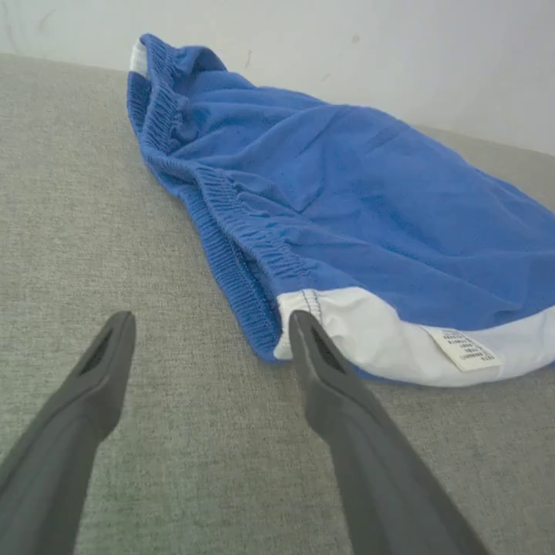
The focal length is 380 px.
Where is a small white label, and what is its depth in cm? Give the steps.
Position in the image: (465, 351)
Edge pixels: (421, 326), (487, 367)
Apparent span = sqrt((487 - 421)**2 + (367 - 326)**2) = 78 px
Real span ~ 3.4 cm
Depth = focal length * real span / apparent span = 380 * 3.4 / 78 = 16.6 cm
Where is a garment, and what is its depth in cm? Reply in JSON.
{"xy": [496, 311], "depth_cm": 19.5}
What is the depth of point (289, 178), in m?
0.221
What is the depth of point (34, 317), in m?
0.151
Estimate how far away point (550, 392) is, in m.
0.195
